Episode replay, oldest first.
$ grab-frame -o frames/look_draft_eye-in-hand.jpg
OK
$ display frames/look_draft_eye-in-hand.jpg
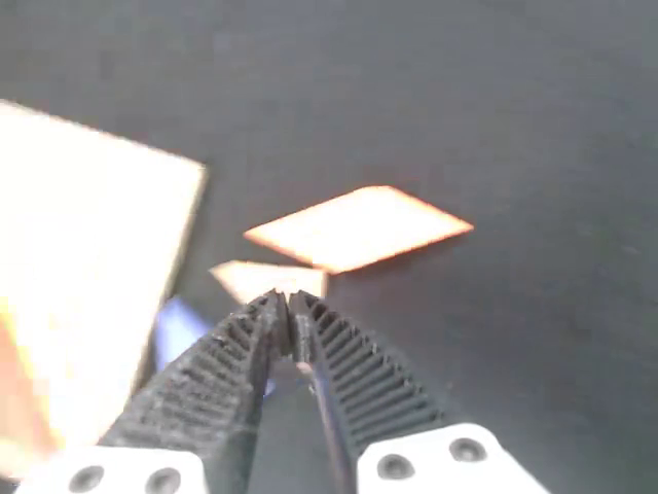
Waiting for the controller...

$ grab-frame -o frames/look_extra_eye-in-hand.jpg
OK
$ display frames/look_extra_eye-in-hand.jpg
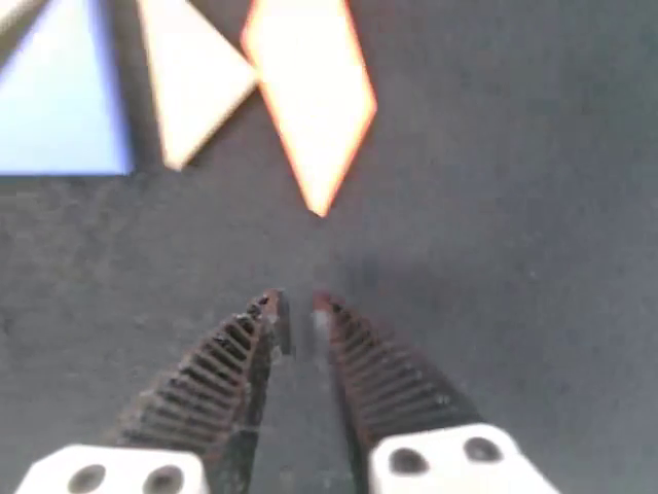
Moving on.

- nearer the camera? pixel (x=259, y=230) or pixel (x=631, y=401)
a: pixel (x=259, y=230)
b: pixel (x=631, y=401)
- a
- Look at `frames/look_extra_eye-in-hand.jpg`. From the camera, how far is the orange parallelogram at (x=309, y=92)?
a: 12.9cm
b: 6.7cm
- a
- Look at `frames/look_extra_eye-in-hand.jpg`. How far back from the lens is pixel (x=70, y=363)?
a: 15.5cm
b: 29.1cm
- a
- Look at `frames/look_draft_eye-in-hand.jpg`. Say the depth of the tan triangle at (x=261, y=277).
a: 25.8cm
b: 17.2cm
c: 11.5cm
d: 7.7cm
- b
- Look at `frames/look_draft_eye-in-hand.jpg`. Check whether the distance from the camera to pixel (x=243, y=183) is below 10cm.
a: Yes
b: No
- b
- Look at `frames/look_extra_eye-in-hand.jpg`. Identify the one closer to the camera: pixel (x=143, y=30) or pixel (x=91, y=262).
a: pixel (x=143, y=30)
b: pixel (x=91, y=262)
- a
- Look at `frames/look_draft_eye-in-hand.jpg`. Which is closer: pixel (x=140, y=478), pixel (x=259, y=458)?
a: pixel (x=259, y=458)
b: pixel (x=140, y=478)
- b
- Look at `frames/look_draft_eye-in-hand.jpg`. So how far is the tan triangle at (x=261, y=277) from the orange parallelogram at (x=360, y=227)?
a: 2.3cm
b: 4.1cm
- b
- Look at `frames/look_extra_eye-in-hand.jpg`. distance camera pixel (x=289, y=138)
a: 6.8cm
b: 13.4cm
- b
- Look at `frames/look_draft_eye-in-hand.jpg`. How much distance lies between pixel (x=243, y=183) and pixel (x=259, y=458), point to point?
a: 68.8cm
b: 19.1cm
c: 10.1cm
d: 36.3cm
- c
